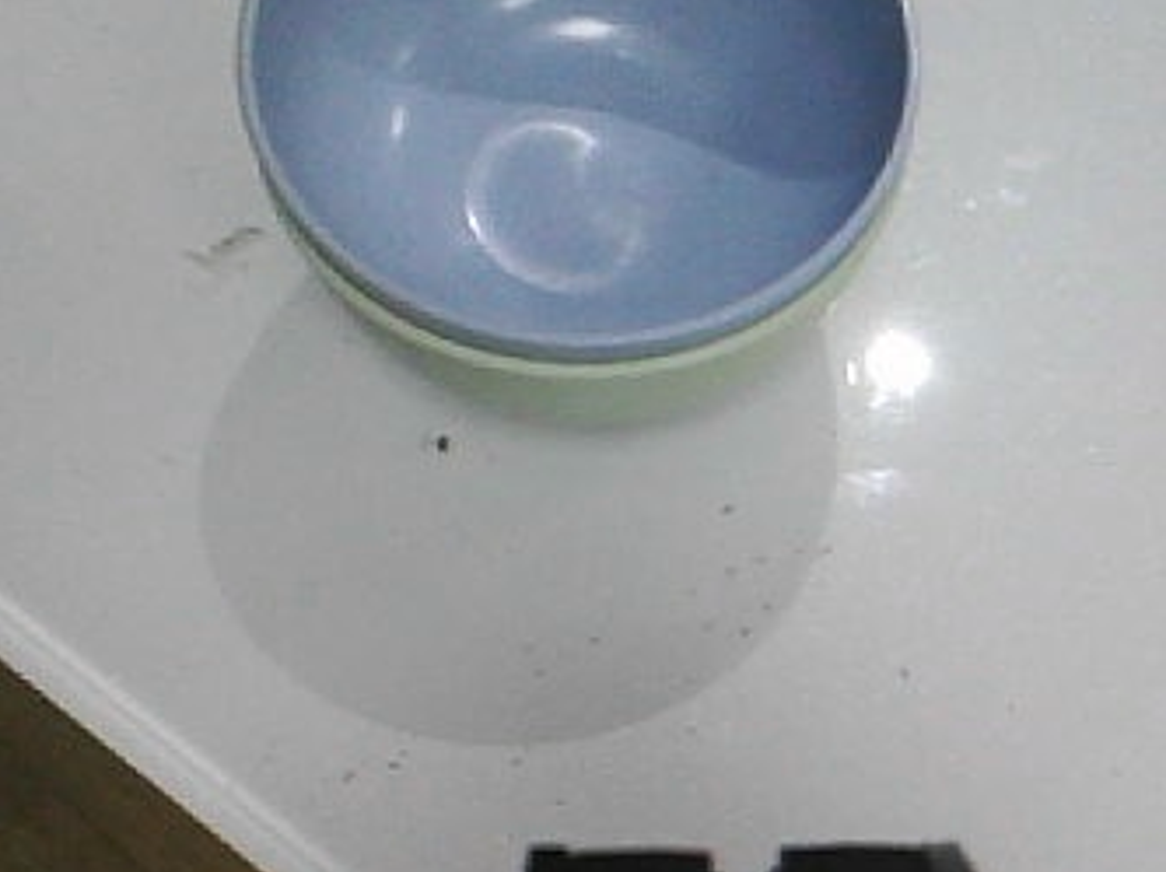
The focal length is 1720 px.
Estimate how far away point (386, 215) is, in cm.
37.4
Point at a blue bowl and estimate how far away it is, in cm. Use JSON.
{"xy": [579, 43], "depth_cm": 39.9}
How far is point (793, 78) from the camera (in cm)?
38.4
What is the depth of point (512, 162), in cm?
39.7
